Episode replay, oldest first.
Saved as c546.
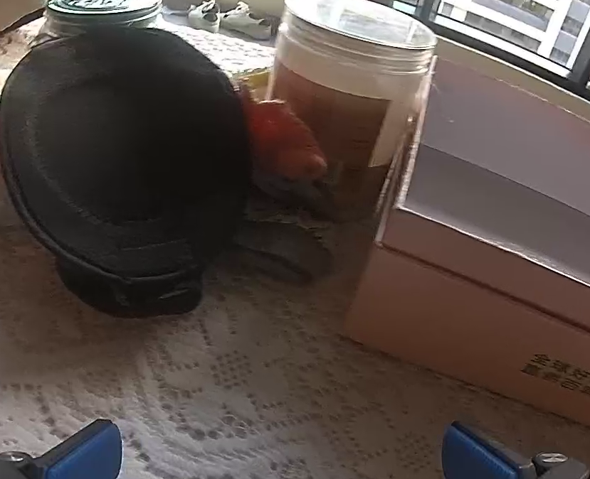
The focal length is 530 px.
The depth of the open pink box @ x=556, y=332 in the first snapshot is 0.174 m.
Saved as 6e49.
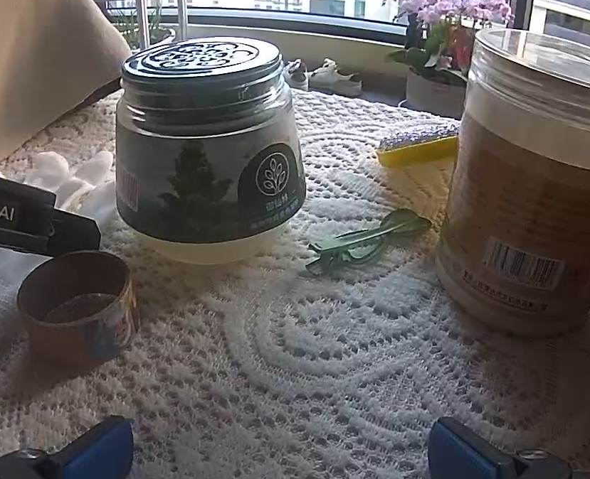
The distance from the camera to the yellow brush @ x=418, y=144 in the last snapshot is 0.253 m.
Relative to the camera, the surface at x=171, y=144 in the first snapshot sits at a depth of 0.224 m.
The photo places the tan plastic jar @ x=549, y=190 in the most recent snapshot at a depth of 0.161 m.
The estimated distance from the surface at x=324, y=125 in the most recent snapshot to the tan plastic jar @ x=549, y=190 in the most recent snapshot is 0.218 m.
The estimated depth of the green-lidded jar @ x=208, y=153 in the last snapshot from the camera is 0.198 m.
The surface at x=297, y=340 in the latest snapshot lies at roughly 0.194 m from the camera.
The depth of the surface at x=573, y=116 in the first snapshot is 0.317 m.
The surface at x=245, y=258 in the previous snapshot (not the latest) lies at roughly 0.237 m from the camera.
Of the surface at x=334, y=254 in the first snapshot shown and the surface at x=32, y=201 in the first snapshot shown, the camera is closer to the surface at x=32, y=201 in the first snapshot shown.
